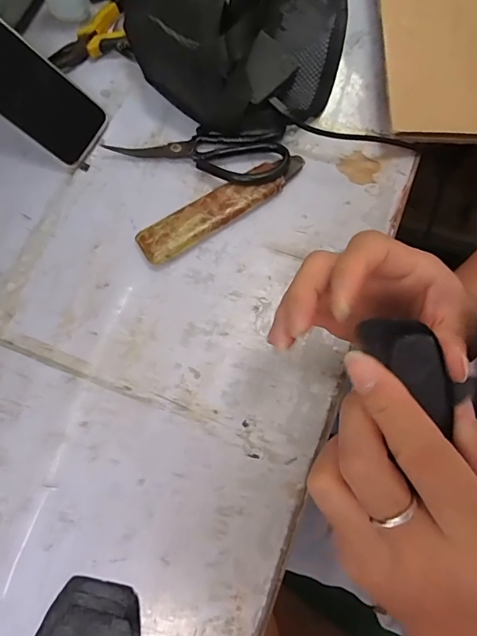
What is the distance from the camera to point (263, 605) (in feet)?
1.157

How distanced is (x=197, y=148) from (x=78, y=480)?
34.2cm

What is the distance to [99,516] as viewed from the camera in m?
0.365

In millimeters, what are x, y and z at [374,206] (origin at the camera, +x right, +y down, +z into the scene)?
(143, -117, 448)

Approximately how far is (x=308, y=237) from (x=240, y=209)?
7.5 cm

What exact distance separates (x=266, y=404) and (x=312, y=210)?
0.204 m

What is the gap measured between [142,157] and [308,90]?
0.636ft

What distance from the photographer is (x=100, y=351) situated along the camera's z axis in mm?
398

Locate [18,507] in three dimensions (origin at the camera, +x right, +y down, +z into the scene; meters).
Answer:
(-0.187, 0.161, 0.362)

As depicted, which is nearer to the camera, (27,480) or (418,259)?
(418,259)

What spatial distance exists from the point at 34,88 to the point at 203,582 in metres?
0.477

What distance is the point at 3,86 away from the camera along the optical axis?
1.301ft

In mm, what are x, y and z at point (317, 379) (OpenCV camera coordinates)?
(75, 58, 400)

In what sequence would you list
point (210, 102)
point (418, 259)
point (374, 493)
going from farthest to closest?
point (210, 102)
point (418, 259)
point (374, 493)

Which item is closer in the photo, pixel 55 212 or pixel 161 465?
pixel 161 465

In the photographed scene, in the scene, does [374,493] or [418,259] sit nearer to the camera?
[374,493]

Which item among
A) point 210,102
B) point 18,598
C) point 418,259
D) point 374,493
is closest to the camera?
point 374,493

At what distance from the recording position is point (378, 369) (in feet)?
0.608

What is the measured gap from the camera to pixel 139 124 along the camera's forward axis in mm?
463

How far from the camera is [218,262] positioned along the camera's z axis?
42.5 cm

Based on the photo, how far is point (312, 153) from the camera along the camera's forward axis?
1.500 ft

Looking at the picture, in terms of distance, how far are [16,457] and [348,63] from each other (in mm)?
532

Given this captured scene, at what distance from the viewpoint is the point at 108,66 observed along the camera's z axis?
48.0 centimetres
